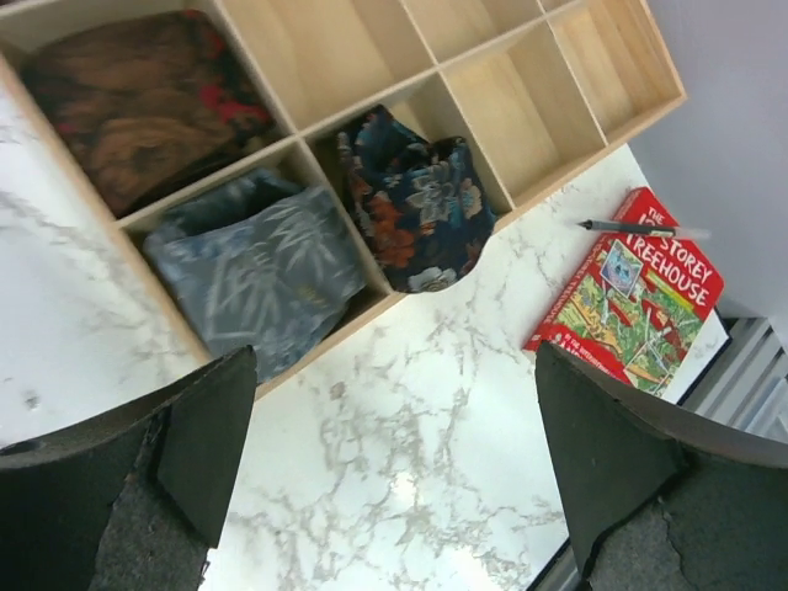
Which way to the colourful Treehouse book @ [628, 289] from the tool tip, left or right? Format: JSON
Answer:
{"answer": "right"}
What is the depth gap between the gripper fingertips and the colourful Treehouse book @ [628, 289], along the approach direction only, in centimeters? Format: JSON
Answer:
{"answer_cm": 19.1}
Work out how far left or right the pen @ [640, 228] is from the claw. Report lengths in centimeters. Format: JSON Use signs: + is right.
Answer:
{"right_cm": 21.1}
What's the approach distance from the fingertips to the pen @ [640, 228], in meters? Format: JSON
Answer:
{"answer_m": 0.232}
